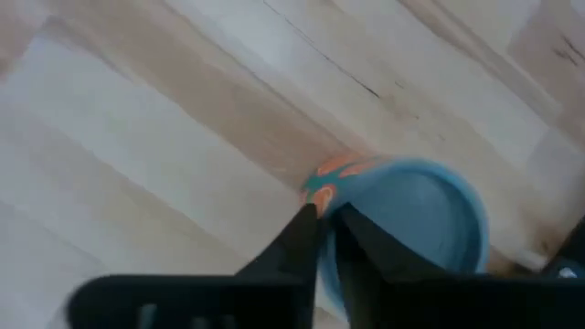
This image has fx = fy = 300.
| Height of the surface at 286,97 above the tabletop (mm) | 0 |
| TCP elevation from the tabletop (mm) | 53 |
